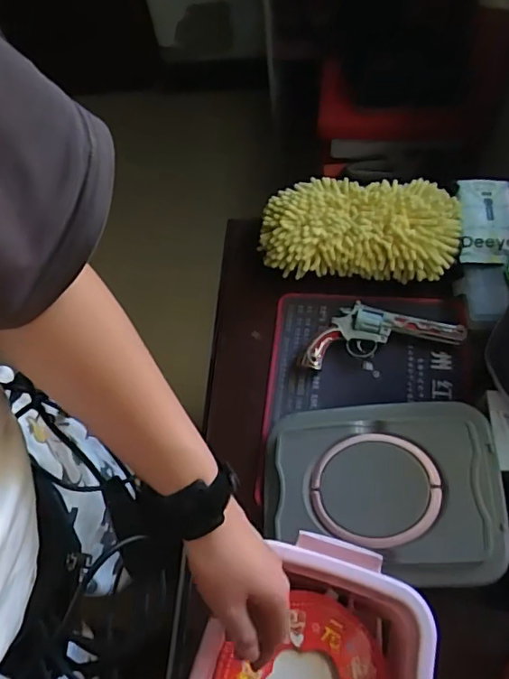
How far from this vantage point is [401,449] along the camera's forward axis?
1.852 ft

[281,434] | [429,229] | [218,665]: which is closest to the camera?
[218,665]

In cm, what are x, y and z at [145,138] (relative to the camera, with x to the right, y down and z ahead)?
(-33.7, -62.3, 165.2)

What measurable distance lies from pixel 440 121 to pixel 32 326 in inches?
40.91

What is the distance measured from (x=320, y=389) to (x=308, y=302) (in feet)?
0.425

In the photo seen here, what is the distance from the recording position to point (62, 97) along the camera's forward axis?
0.285m

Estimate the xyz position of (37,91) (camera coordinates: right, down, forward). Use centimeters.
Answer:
(-10.8, -12.3, 26.4)

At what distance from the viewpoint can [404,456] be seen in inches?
22.09

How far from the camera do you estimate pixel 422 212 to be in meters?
0.689

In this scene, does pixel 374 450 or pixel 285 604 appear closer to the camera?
pixel 285 604

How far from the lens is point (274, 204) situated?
2.448 feet

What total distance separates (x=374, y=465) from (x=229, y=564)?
250 mm

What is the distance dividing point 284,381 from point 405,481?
0.650 ft

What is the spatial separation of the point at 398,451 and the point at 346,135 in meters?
0.875

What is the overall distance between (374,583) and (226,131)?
137.8 centimetres

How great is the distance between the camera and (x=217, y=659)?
1.479 ft

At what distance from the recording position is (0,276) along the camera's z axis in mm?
273

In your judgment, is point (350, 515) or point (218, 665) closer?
point (218, 665)

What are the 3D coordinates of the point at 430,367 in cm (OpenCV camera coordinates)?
(22.2, 3.5, 67.1)

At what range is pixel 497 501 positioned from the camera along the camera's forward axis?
1.707 feet

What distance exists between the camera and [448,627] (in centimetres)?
58.9

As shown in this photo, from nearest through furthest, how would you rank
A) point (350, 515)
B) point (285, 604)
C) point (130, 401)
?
point (130, 401) → point (285, 604) → point (350, 515)

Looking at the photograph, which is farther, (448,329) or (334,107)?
(334,107)
